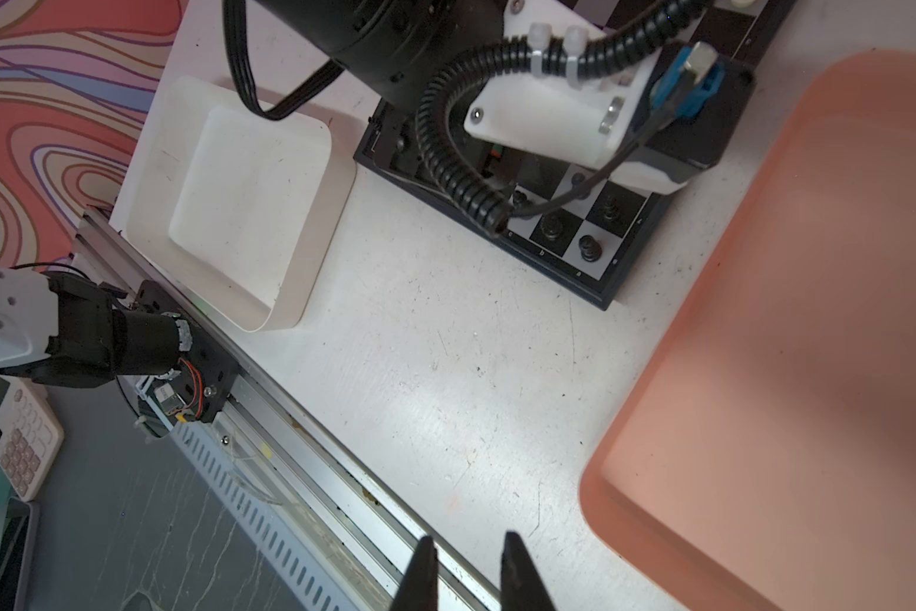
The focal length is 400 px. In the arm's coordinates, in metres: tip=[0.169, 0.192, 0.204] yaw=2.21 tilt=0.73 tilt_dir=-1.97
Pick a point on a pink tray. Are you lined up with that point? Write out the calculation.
Pink tray: at (817, 476)
Going straight down, the gripper lands at: (579, 447)
Gap right in the picture ≈ 0.127 m
Gap up in the picture ≈ -0.008 m
Picture right, in the arm's axes = (cos(yaw), sin(yaw)) = (cos(2.21), sin(2.21)) = (-0.597, 0.803)
Picture up, in the arm's axes = (-sin(yaw), cos(yaw)) = (-0.803, -0.597)
Move = gap right × picture right + gap up × picture up = 0.127 × (-0.597, 0.803) + (-0.008) × (-0.803, -0.597) = (-0.069, 0.107) m
Goal = tip + move = (0.169, 0.192) + (-0.069, 0.107) = (0.100, 0.299) m
Length of the move = √((-0.069)² + 0.107²) = 0.127 m
Lined up (within 0.02 m)? 0.127 ≥ 0.02, so no
